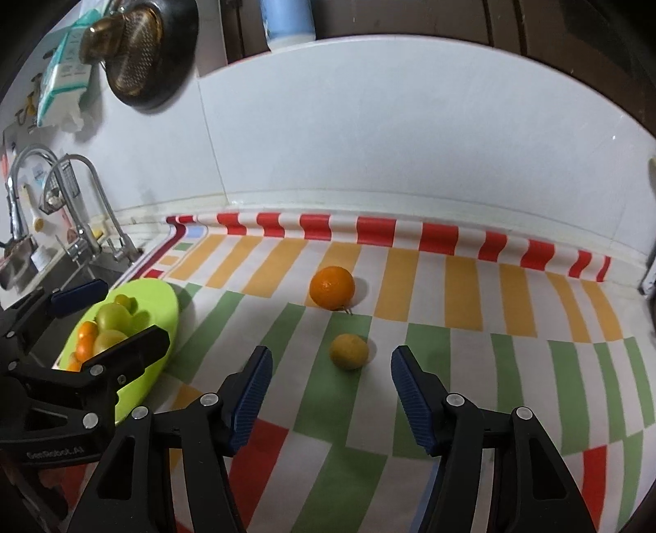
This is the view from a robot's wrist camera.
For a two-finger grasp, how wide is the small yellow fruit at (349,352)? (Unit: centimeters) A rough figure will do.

3

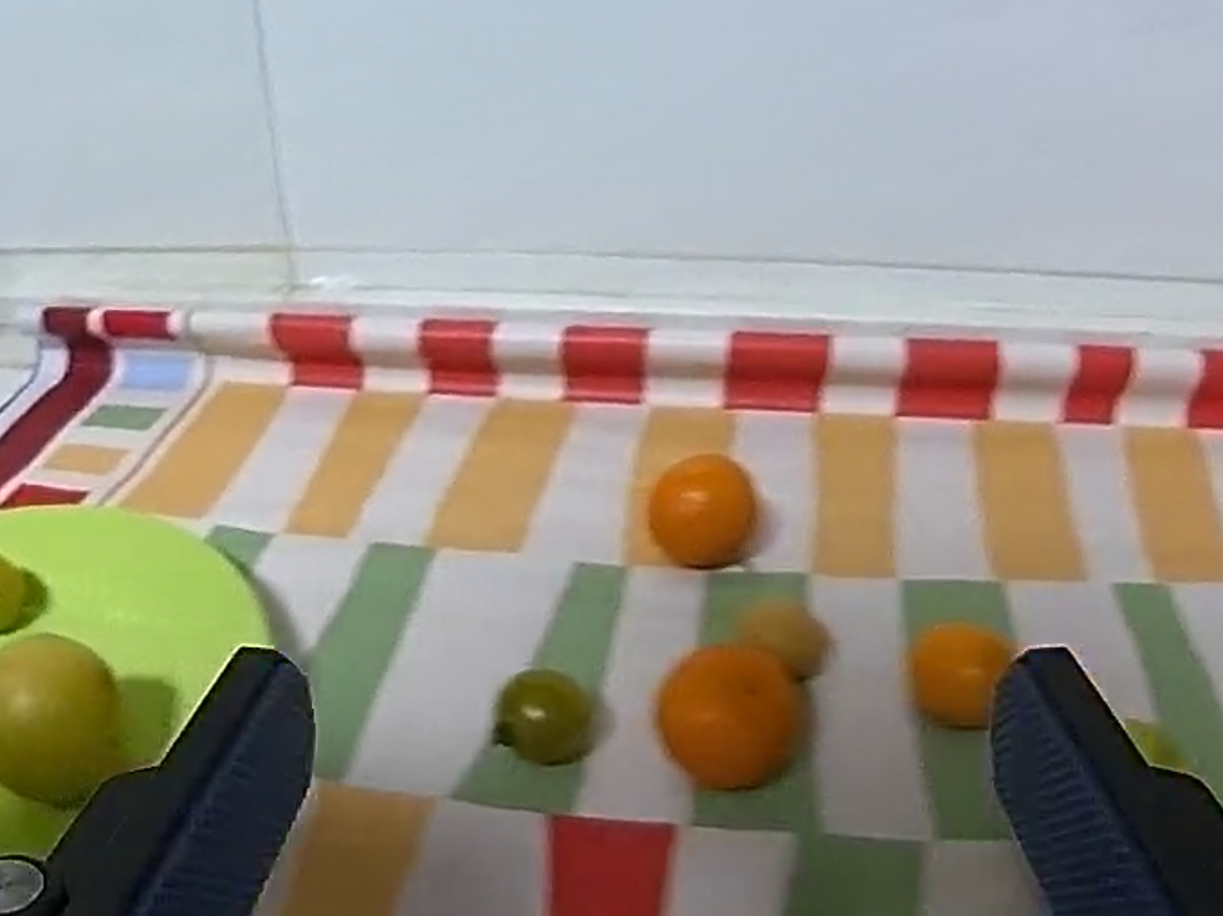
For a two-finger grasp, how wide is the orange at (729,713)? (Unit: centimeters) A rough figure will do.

4

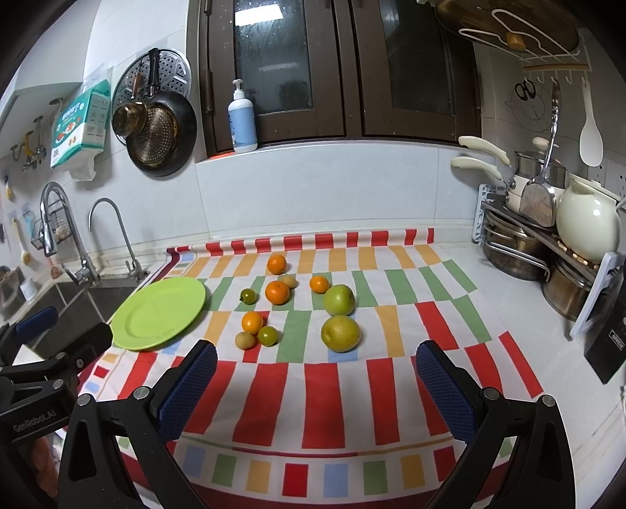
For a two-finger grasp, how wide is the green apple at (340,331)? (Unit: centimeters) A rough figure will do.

5

